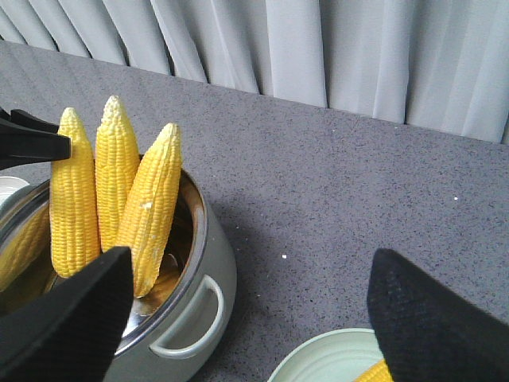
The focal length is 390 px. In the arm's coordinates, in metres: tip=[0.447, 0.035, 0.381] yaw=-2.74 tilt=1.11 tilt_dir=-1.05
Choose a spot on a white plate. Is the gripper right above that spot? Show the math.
White plate: pixel (336, 356)
Spot straight below the gripper: below the image
Error right in the image ≈ 0.014 m
Error up in the image ≈ 0.067 m
Image right, in the arm's axes = (cos(yaw), sin(yaw)) = (cos(-2.74), sin(-2.74)) = (-0.920, -0.391)
Image up, in the arm's axes = (-sin(yaw), cos(yaw)) = (0.391, -0.920)
Move = error right * image right + error up * image up = 0.014 * (-0.920, -0.391) + 0.067 * (0.391, -0.920) = (0.013, -0.067) m
Goal = tip + move = (0.447, 0.035) + (0.013, -0.067) = (0.460, -0.032) m
Distance to move = sqrt(0.013^2 + (-0.067)^2) = 0.068 m
Lined up (within 0.02 m)? 0.068 >= 0.02, so no
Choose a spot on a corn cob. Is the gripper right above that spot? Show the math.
Corn cob: pixel (117, 155)
Spot straight below the gripper: below the image
Error right in the image ≈ -0.170 m
Error up in the image ≈ 0.219 m
Image right, in the arm's axes = (cos(yaw), sin(yaw)) = (cos(-2.74), sin(-2.74)) = (-0.920, -0.391)
Image up, in the arm's axes = (-sin(yaw), cos(yaw)) = (0.391, -0.920)
Move = error right * image right + error up * image up = -0.170 * (-0.920, -0.391) + 0.219 * (0.391, -0.920) = (0.242, -0.135) m
Goal = tip + move = (0.447, 0.035) + (0.242, -0.135) = (0.689, -0.100) m
Distance to move = sqrt(0.242^2 + (-0.135)^2) = 0.277 m
Lined up (within 0.02 m)? 0.277 >= 0.02, so no
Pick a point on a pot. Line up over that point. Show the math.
Pot: pixel (176, 326)
Spot straight below the gripper: below the image
Error right in the image ≈ -0.107 m
Error up in the image ≈ 0.064 m
Image right, in the arm's axes = (cos(yaw), sin(yaw)) = (cos(-2.74), sin(-2.74)) = (-0.920, -0.391)
Image up, in the arm's axes = (-sin(yaw), cos(yaw)) = (0.391, -0.920)
Move = error right * image right + error up * image up = -0.107 * (-0.920, -0.391) + 0.064 * (0.391, -0.920) = (0.123, -0.017) m
Goal = tip + move = (0.447, 0.035) + (0.123, -0.017) = (0.570, 0.018) m
Distance to move = sqrt(0.123^2 + (-0.017)^2) = 0.124 m
Already lined up (within 0.02 m)? 0.124 >= 0.02, so no
